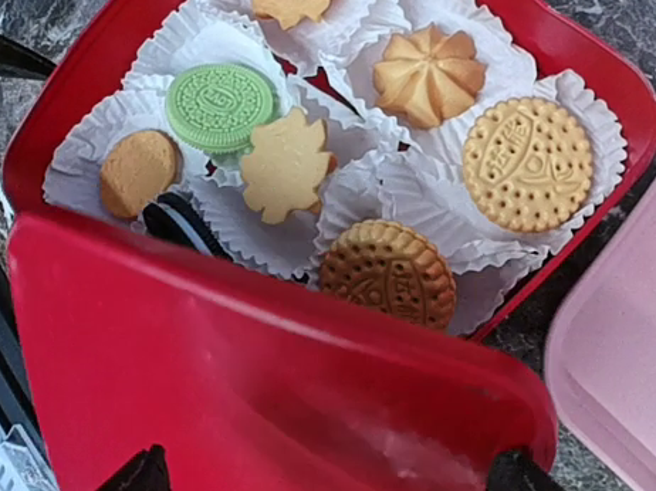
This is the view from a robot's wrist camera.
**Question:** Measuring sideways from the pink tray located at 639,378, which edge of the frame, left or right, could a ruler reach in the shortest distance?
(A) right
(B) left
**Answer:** (A) right

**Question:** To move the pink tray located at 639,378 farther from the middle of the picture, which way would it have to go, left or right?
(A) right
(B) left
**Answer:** (A) right

